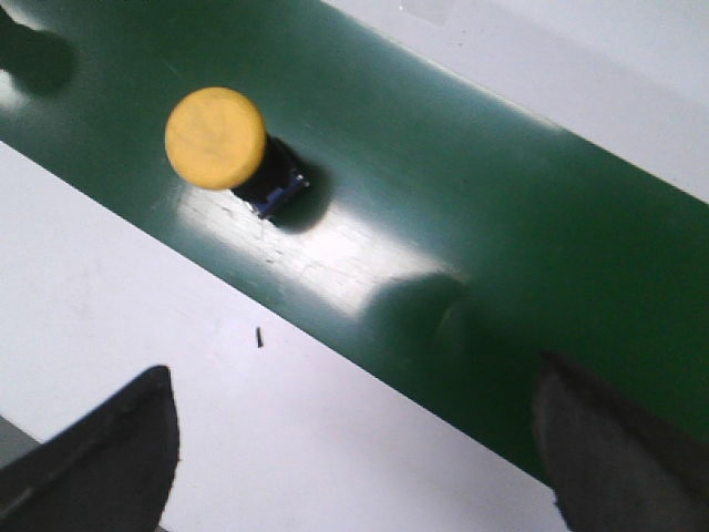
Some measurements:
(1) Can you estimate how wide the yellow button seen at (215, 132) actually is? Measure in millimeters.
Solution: approx. 34 millimeters
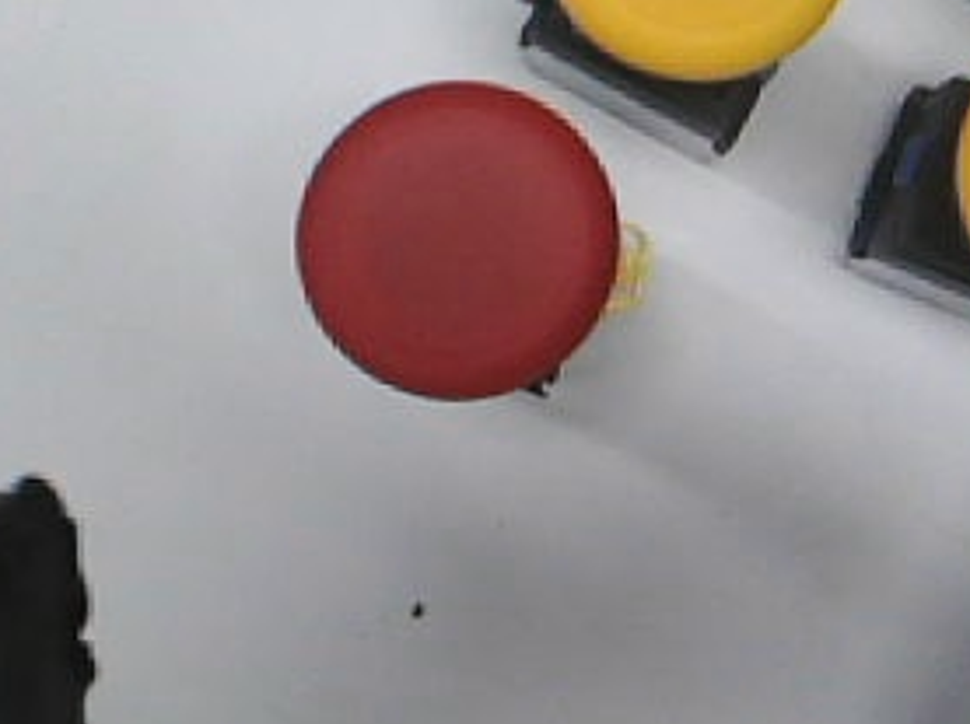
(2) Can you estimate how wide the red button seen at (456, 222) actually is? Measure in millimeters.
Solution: approx. 38 millimeters
